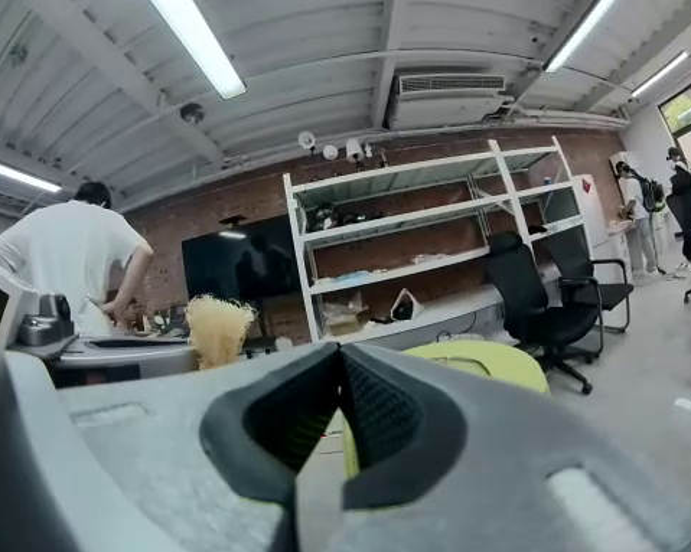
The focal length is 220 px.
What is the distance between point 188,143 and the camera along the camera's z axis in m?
1.949

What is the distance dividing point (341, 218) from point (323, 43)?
1.560 metres

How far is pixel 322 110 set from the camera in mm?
2031

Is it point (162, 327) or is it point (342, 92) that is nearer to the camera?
point (342, 92)

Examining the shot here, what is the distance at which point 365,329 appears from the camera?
1.831 metres

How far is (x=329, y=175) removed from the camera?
236.4 cm

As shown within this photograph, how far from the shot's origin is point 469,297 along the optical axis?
6.713ft

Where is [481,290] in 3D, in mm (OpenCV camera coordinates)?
(1457, 194, 2181)

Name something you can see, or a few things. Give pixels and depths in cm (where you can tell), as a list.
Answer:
- scrubber (221, 329)
- table (476, 366): 67.4 cm

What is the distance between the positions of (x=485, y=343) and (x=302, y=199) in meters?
1.921

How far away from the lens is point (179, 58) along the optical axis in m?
0.929

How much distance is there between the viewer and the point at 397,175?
6.174 feet

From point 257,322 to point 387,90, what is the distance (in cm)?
275.2

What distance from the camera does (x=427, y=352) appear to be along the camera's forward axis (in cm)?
90.2

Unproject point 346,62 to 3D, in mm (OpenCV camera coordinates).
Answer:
(37, -1945, 1426)

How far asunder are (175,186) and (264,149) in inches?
54.02

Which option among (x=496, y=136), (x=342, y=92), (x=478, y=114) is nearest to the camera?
(x=342, y=92)

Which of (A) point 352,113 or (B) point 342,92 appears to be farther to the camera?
(A) point 352,113
